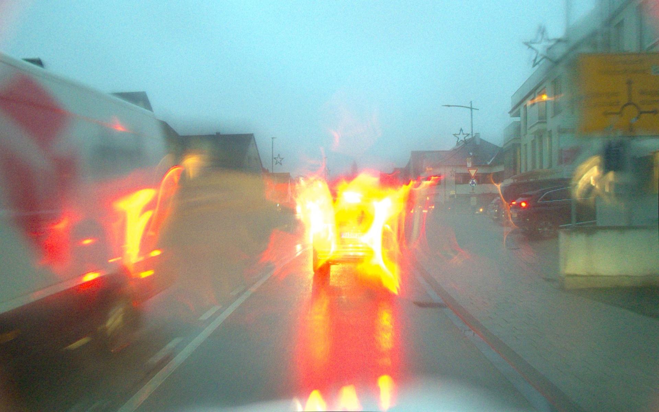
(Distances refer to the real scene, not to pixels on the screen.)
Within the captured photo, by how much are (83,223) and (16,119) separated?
41.6 inches

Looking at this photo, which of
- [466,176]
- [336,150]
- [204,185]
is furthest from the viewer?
[204,185]

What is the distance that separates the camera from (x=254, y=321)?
710 cm

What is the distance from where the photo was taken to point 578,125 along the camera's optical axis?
33.1 feet

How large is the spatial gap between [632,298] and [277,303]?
5274mm

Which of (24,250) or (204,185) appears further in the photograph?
(204,185)

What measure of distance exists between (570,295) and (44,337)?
24.6 ft

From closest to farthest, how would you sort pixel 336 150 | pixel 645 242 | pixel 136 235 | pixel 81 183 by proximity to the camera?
pixel 81 183 → pixel 136 235 → pixel 645 242 → pixel 336 150

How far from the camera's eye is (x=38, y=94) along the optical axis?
427cm

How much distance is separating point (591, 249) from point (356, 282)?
436cm

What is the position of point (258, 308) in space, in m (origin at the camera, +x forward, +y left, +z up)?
(8.07, 1.11, -1.46)

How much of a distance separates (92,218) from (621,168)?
2589 centimetres

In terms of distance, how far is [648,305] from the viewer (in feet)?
24.6

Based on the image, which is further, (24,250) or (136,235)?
(136,235)

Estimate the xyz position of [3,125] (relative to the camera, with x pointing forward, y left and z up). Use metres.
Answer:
(3.75, 2.25, 0.50)

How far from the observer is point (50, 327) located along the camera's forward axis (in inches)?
158

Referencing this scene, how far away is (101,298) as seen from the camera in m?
4.93

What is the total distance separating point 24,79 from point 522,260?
39.1 ft

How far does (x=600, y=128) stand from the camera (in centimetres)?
1000

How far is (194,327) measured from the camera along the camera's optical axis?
6.98 meters

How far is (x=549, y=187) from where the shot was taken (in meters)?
10.0

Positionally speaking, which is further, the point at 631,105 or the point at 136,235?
the point at 631,105

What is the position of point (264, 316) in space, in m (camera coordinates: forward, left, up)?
(7.47, 0.94, -1.46)
